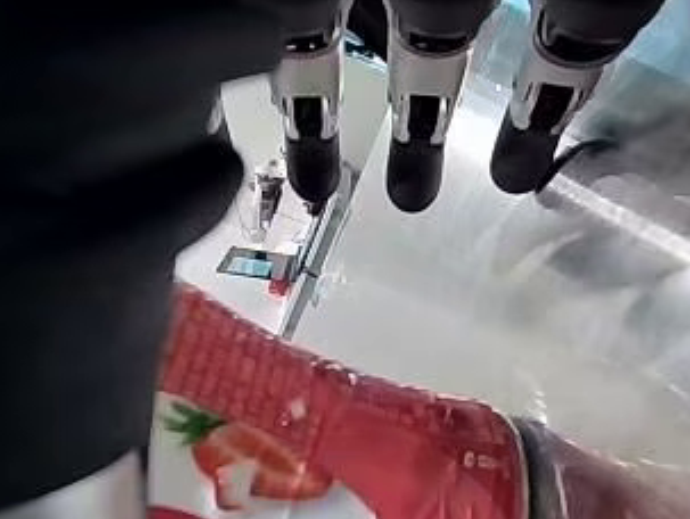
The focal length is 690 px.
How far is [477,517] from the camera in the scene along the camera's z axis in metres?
0.113

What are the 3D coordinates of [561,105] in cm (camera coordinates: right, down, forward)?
(4.4, -3.1, 14.7)

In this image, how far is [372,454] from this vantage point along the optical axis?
0.113 meters

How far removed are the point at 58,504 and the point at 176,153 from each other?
0.115ft

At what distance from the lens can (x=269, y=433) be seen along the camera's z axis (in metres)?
0.108

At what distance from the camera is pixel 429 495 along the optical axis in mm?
112

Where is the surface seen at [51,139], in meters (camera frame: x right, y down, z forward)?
(-0.021, -0.009, 0.050)

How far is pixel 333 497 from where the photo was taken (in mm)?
108

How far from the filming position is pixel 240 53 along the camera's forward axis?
60 millimetres

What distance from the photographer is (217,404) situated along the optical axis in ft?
0.351

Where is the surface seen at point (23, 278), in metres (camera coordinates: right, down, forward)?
(-0.025, 0.002, 0.052)

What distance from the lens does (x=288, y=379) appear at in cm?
11.7

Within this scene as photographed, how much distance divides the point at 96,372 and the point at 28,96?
25 mm

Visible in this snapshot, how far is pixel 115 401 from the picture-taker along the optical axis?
0.063m

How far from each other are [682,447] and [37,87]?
13.7cm
